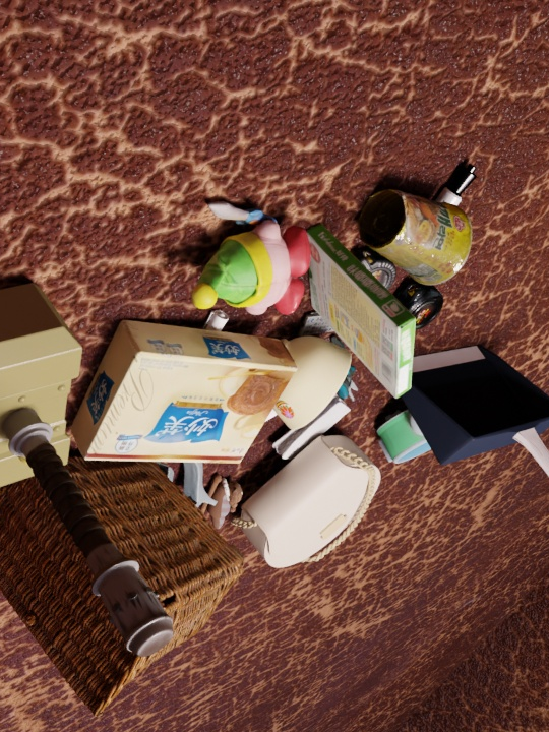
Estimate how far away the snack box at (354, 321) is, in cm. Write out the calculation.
Endpoints: (310, 227), (400, 396)
True size ≈ 21.1 cm
Size in pixels = √((400 − 310)² + (396 − 227)²) = 191 px
Focal length ≈ 930 px
Distance = focal length × true size / size in pixels = 930 × 21.1 / 191 = 102.7 cm
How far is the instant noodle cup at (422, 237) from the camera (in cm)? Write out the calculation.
Endpoints: (357, 221), (470, 251)
True size ≈ 13.2 cm
Size in pixels = √((470 − 357)² + (251 − 221)²) = 117 px
Distance = focal length × true size / size in pixels = 930 × 13.2 / 117 = 104.9 cm
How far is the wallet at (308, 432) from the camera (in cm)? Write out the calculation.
Endpoints: (277, 453), (346, 403)
True size ≈ 11.9 cm
Size in pixels = √((346 − 277)² + (453 − 403)²) = 85 px
Distance = focal length × true size / size in pixels = 930 × 11.9 / 85 = 130.2 cm
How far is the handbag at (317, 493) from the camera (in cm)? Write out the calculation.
Endpoints: (259, 553), (366, 455)
True size ≈ 21.2 cm
Size in pixels = √((366 − 259)² + (553 − 455)²) = 145 px
Distance = focal length × true size / size in pixels = 930 × 21.2 / 145 = 136.0 cm
